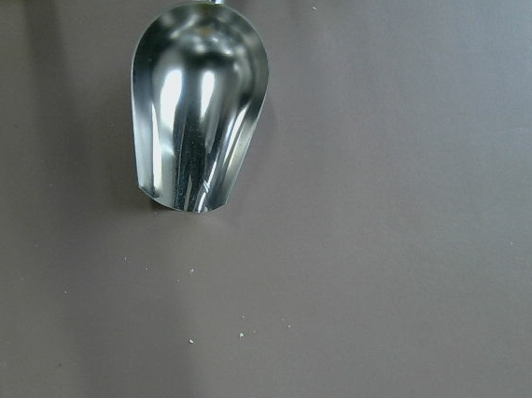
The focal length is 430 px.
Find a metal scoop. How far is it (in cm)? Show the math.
Position in the image: (201, 63)
Edges: (133, 99), (261, 106)
Size in the image = √((261 − 133)² + (106 − 99)²) = 128 px
Real size ≈ 9.1 cm
Distance from the camera = focal length × real size / size in the image = 430 × 9.1 / 128 = 30.6 cm
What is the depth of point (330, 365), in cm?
33.4
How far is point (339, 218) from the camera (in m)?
0.34
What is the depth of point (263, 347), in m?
0.34
